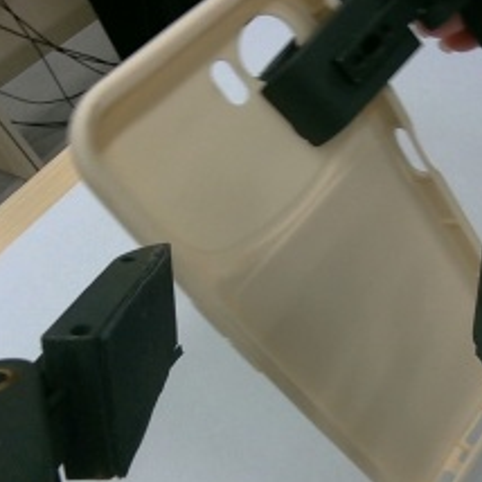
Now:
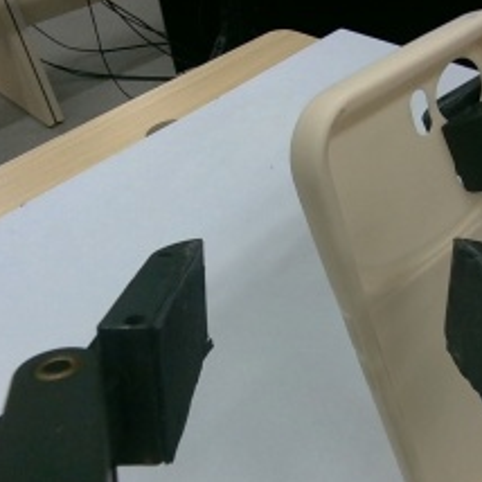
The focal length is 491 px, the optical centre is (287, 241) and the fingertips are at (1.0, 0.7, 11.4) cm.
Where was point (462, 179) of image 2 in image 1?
[304, 135]
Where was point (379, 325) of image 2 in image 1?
[247, 308]
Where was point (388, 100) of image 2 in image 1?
[177, 80]
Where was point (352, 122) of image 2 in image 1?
[134, 116]
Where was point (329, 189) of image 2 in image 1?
[120, 195]
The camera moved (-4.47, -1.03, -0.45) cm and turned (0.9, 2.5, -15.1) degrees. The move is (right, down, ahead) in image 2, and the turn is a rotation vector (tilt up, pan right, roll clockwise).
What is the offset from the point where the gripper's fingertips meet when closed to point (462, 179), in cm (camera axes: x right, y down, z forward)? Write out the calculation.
Match in image 1: (304, 135)
Lens distortion: small
With the camera's turn undone = (304, 135) rotated by (-0.9, -2.5, 15.1) degrees = (309, 148)
Parallax in x = 309 - 462 = -153 px
Pixels from centre = 309 - 287 = 22 px
Depth = (focal length * move right - pixels from centre * move ahead) / parallax = (491 * (-4.47) - 22 * (-0.45)) / (-153) = (-2194.77 - (-9.9)) / (-153) = -2184.87 / (-153) = 14.3 cm
Right of the camera = (x - centre x) * depth / focal length = (462 - 287) * 14.3 / 491 = 5.1 cm
Down from the camera = (y - centre y) * depth / focal length = (179 - 241) * 14.3 / 491 = -1.8 cm
From the fingertips = (right, down, depth) - fingertips = (5.1, -1.8, 14.3) - (1.0, 0.7, 11.4) = (4.1, -2.5, 2.9) cm
Would closing now pinch that exact spot? no
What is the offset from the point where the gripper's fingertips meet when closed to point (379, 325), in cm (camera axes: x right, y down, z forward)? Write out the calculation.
Match in image 1: (247, 308)
Lens distortion: small
With the camera's turn undone = (247, 308) rotated by (-0.9, -2.5, 15.1) degrees = (208, 300)
Parallax in x = 208 - 379 = -171 px
Pixels from centre = 208 - 287 = -79 px
Depth = (focal length * move right - pixels from centre * move ahead) / parallax = (491 * (-4.47) - (-79) * (-0.45)) / (-171) = (-2194.77 - 35.55) / (-171) = -2230.32 / (-171) = 13.0 cm
Right of the camera = (x - centre x) * depth / focal length = (379 - 287) * 13.0 / 491 = 2.4 cm
Down from the camera = (y - centre y) * depth / focal length = (325 - 241) * 13.0 / 491 = 2.2 cm
From the fingertips = (right, down, depth) - fingertips = (2.4, 2.2, 13.0) - (1.0, 0.7, 11.4) = (1.4, 1.5, 1.6) cm
Would closing now pinch that exact spot? no
